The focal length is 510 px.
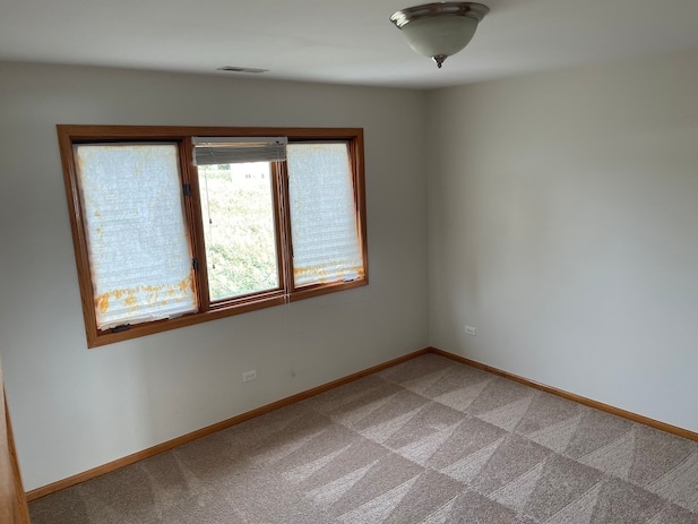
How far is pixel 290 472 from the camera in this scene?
3.14 m

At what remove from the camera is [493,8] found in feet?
6.42

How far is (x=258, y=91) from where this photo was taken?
3565 millimetres

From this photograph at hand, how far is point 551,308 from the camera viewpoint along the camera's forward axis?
3929 millimetres

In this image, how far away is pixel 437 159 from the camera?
458 centimetres

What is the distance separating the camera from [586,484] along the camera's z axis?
9.37 ft

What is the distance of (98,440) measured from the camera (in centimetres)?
318

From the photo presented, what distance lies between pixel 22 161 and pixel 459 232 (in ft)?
10.7

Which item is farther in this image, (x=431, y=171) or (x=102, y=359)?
(x=431, y=171)

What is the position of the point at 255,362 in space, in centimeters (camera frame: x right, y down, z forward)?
(-70, 75, 380)

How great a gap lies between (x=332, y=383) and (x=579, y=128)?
272cm

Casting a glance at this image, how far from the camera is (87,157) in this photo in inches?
118

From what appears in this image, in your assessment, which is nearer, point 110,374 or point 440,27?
point 440,27

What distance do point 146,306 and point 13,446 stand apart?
2421mm

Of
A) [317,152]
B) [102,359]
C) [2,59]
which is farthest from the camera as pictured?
[317,152]

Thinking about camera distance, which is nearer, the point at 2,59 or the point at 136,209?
the point at 2,59

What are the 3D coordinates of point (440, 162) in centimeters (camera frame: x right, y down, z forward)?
(82, -89, 455)

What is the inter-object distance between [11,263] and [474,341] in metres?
3.54

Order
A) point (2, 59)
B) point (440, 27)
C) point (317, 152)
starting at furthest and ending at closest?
point (317, 152) > point (2, 59) > point (440, 27)

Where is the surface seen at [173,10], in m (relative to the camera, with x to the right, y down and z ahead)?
(-0.62, -0.89, 1.82)

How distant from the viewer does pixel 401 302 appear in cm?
469

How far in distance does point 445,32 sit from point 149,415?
289cm

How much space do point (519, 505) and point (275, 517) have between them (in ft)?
4.32
